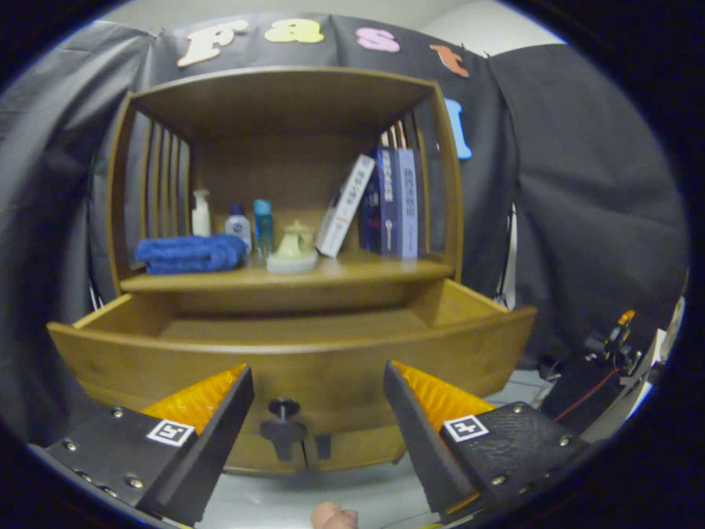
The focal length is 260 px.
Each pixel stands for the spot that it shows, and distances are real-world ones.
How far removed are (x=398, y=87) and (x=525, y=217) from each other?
90.5cm

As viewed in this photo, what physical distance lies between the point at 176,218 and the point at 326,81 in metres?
0.48

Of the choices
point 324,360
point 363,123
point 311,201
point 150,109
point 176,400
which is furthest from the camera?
point 311,201

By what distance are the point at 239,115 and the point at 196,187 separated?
280mm

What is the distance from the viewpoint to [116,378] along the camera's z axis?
13.9 centimetres

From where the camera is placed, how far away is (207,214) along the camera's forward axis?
0.56m

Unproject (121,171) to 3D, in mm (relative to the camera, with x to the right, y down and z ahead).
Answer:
(-354, -177, 252)

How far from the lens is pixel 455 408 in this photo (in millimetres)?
89

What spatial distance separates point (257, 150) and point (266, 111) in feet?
0.63

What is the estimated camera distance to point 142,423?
0.163 feet

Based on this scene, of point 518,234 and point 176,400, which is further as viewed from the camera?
point 518,234

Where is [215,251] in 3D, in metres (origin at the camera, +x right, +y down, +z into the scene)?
(-0.213, -0.025, 0.359)

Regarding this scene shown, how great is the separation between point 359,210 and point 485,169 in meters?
0.59

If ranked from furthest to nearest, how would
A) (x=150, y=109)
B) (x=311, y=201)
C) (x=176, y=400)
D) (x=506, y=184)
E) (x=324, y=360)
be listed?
(x=506, y=184) > (x=311, y=201) > (x=150, y=109) > (x=324, y=360) > (x=176, y=400)

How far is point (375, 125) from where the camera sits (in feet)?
1.83

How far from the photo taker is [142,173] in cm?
33.8

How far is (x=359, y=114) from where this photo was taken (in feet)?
1.62

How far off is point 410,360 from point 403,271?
0.708ft

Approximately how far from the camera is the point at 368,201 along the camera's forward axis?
0.58 meters

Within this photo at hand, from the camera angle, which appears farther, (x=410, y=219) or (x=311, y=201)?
(x=311, y=201)

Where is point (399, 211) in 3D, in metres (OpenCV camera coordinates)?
(0.097, -0.124, 0.508)

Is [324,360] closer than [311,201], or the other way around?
[324,360]

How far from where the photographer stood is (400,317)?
469mm
